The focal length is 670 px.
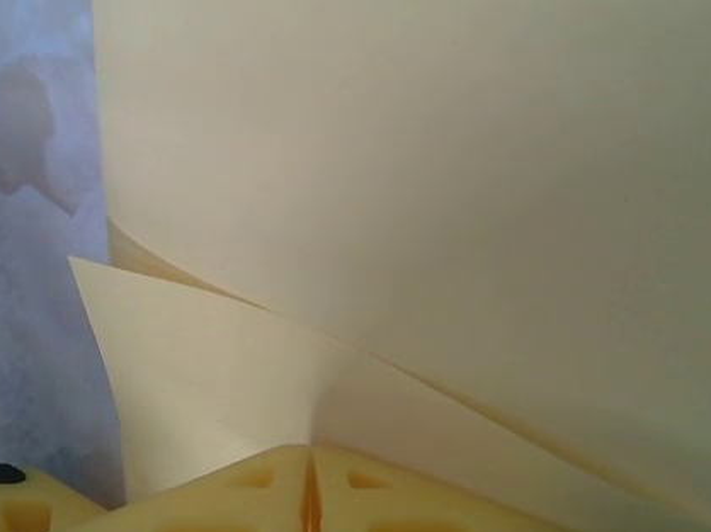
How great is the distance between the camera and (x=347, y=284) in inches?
3.21

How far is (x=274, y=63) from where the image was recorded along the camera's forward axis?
0.079 m

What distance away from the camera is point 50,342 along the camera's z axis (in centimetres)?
13.7

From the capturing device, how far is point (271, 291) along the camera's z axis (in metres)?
0.090

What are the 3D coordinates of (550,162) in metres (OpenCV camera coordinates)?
(0.018, -0.010, 0.062)

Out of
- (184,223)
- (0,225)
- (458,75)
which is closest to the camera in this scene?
(458,75)

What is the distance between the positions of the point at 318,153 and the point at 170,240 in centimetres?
3.4

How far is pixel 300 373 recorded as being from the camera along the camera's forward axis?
9.1 cm

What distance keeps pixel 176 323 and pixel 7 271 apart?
6.0 cm

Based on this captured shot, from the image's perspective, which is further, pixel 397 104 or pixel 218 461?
pixel 218 461

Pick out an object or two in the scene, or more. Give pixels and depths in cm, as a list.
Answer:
- paper (227, 369): 10.1 cm

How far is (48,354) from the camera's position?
139 mm

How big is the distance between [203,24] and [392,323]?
0.150ft

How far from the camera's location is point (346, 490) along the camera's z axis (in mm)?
77

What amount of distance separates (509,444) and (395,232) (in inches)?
1.01

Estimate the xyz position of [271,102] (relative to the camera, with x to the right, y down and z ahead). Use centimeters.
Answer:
(-1.0, -2.0, 8.1)

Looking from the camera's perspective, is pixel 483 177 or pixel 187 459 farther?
pixel 187 459

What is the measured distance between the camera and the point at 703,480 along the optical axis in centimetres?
6.2
